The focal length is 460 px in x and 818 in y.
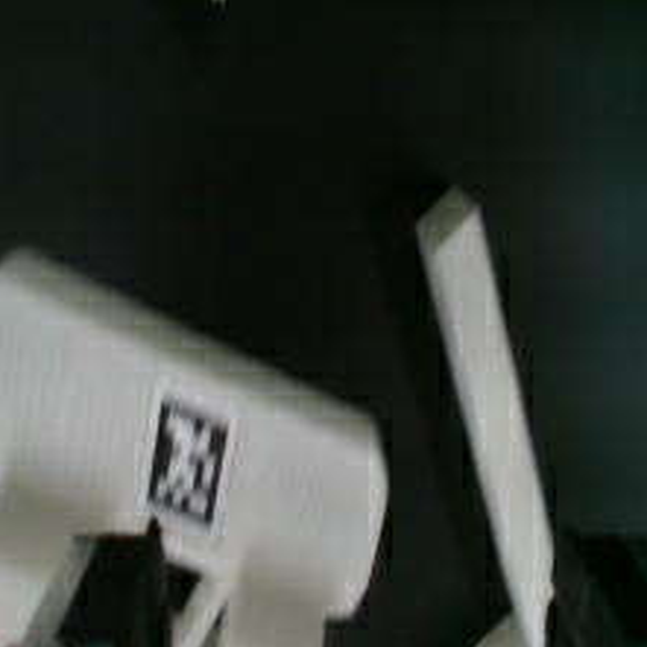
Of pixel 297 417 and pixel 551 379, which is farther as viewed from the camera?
pixel 551 379

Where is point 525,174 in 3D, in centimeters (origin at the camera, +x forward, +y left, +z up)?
(23.2, -10.2, 4.2)

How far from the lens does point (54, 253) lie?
0.216m

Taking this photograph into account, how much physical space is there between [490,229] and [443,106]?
44mm

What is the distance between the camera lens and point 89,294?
14.0 cm

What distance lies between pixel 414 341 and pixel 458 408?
3.5 centimetres

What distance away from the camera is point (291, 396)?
15.0cm

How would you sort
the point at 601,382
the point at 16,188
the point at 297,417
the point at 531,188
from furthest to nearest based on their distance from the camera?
the point at 601,382
the point at 531,188
the point at 16,188
the point at 297,417

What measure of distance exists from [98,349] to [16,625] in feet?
0.170

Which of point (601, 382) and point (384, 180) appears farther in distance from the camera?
point (601, 382)

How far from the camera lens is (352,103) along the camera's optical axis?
0.713ft

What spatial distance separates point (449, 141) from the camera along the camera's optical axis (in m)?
0.225

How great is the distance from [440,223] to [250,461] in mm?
116

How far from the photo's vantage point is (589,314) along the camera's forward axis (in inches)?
9.89

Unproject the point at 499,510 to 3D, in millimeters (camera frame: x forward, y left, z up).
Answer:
(241, -91, -55)

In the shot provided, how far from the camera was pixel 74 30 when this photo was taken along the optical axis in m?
0.199

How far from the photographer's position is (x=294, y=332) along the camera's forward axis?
0.236 meters

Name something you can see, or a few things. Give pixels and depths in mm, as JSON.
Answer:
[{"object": "tagged block", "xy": [177, 437], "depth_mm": 145}]
